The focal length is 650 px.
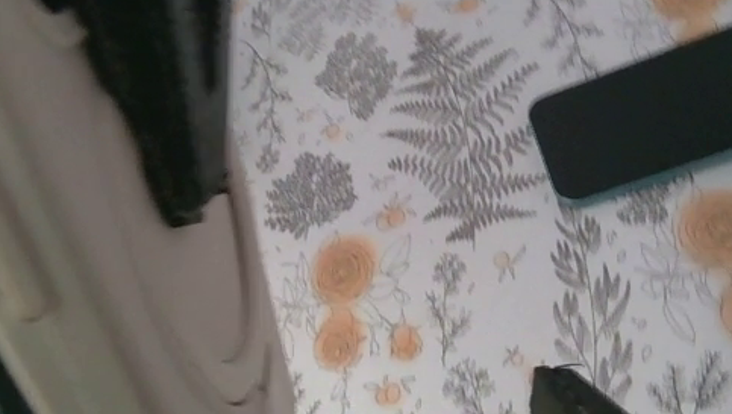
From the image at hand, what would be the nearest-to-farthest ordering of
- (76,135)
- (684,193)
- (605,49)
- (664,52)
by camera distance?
(76,135)
(684,193)
(664,52)
(605,49)

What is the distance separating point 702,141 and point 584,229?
7.1 centimetres

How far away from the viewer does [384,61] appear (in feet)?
1.406

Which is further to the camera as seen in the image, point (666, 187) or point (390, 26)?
point (390, 26)

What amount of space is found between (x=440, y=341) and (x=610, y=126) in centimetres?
14.2

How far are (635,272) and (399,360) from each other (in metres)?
0.124

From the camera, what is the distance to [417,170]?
0.383m

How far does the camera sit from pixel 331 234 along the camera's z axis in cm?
38.7

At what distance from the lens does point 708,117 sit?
0.319 m

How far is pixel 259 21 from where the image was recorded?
1.632 feet

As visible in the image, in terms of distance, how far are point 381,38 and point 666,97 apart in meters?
0.189

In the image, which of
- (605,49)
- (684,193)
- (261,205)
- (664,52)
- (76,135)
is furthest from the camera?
(261,205)

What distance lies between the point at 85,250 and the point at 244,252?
0.054 m

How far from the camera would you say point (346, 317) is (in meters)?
0.360

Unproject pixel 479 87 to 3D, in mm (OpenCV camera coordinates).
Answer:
(69, -72, 390)

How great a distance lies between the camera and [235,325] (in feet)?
0.341

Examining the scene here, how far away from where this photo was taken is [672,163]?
317 millimetres

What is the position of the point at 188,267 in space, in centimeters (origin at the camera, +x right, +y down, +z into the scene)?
(-2.4, 0.8, 8.8)

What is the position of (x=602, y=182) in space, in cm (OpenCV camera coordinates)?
(11.9, -1.2, 32.7)

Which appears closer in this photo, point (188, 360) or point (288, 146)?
point (188, 360)

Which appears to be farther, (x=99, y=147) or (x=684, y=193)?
(x=684, y=193)

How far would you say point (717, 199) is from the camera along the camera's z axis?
1.012 feet

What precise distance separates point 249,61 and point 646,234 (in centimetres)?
30.4
